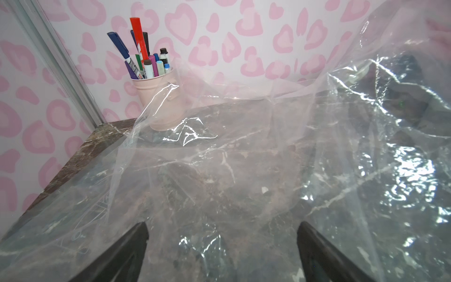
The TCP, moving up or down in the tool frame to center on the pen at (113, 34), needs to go 11.8 cm up.
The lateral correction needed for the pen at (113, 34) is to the left.
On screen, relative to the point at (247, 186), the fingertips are lower.
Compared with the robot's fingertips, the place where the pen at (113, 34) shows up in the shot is higher.
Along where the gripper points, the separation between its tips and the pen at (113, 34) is 25.7 cm.
